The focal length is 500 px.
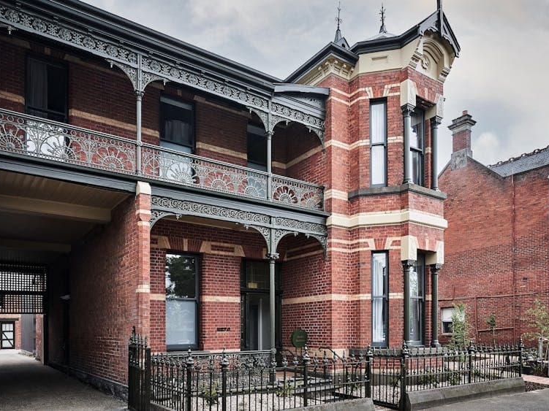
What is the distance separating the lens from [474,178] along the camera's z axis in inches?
899

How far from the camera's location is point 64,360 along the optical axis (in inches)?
607

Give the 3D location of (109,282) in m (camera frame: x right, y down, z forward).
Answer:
(-3.74, 1.74, 11.66)

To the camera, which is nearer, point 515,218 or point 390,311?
point 390,311

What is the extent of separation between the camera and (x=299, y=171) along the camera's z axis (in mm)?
14833

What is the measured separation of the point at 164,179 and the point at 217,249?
122 inches

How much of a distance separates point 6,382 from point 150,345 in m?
4.77

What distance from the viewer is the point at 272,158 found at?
49.8 ft

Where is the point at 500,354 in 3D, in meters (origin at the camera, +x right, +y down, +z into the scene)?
(5.47, 3.61, 11.93)

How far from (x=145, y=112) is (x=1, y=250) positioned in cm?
705

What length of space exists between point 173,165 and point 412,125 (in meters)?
6.76

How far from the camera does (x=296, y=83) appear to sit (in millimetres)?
15502

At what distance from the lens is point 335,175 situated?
44.5 ft

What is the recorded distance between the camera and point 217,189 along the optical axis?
459 inches

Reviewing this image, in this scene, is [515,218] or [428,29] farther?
[515,218]

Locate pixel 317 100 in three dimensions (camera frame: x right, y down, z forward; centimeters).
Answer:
(119, -290, 1385)

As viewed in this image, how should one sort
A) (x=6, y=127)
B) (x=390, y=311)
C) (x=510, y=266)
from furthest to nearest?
(x=510, y=266) > (x=390, y=311) > (x=6, y=127)

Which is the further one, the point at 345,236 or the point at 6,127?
the point at 345,236

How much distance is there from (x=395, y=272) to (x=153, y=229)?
6202mm

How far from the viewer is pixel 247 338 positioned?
14.0m

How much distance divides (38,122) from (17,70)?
7.01ft

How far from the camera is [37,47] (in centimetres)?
1135

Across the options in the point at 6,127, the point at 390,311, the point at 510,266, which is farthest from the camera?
the point at 510,266
